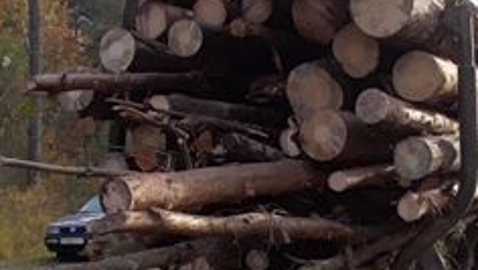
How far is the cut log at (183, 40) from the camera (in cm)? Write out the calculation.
Edges: (185, 18), (185, 57)
Physical span ≈ 19.6 cm
Span in pixels = 57 - 18 = 39 px
Focal length ≈ 1000 px
Distance = focal length * physical span / span in pixels = 1000 * 19.6 / 39 = 502.6 cm
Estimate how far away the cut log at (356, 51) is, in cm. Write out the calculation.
Edges: (334, 36), (377, 68)
Physical span ≈ 25.6 cm
Span in pixels = sqrt((377 - 334)^2 + (68 - 36)^2) = 54 px
Distance = focal length * physical span / span in pixels = 1000 * 25.6 / 54 = 474.1 cm
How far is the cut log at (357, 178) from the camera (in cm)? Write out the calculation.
Edges: (326, 184), (395, 170)
Physical span ≈ 34.3 cm
Span in pixels = sqrt((395 - 326)^2 + (184 - 170)^2) = 70 px
Distance = focal length * physical span / span in pixels = 1000 * 34.3 / 70 = 490.0 cm
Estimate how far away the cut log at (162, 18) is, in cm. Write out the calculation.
Edges: (135, 15), (189, 15)
Physical span ≈ 27.7 cm
Span in pixels = 189 - 135 = 54 px
Distance = focal length * physical span / span in pixels = 1000 * 27.7 / 54 = 513.0 cm
